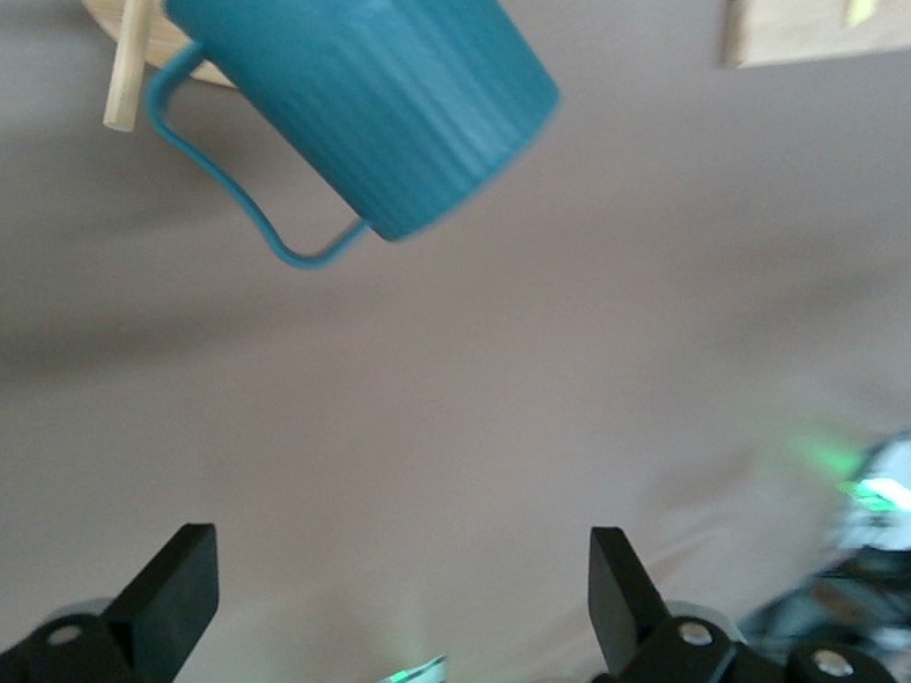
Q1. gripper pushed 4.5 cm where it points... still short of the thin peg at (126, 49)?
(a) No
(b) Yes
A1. b

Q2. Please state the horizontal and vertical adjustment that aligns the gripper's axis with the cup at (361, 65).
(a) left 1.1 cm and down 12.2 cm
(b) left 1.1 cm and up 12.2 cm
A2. b

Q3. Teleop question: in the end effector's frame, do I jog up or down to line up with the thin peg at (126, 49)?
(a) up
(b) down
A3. a

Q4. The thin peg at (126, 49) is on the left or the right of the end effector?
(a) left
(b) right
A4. a

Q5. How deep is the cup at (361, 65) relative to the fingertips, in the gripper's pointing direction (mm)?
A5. 9 mm

